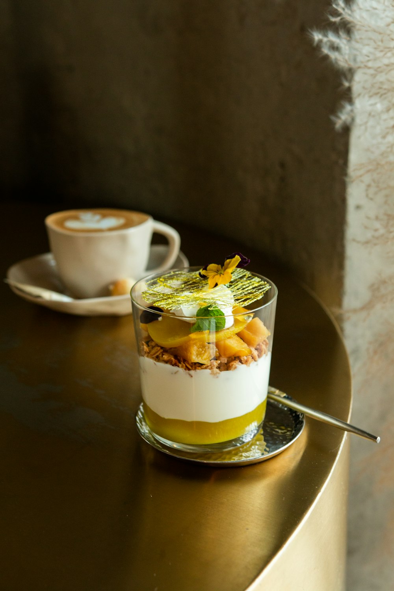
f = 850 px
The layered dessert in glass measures 7.5 cm across.
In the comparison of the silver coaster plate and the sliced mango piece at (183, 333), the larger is the silver coaster plate.
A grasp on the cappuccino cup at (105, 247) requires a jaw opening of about 7.3 cm.
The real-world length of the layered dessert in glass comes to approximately 10.5 cm.
